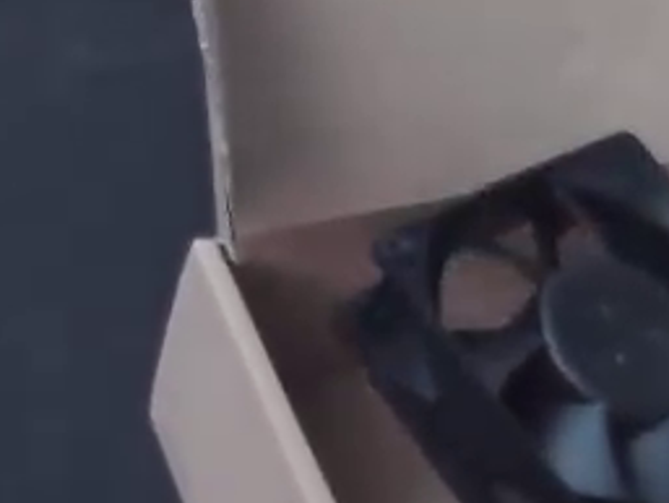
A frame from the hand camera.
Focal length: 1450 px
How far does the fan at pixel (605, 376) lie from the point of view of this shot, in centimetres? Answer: I'd say 31.9 cm.
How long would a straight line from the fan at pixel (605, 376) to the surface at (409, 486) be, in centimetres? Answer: About 13.7 cm, straight-line.
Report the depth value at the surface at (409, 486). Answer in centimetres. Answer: It's roughly 44.3 cm from the lens.
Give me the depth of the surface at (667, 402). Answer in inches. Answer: Roughly 12.6 in.
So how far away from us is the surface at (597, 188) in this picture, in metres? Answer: Estimated at 0.355 m.
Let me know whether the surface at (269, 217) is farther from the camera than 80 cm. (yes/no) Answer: no
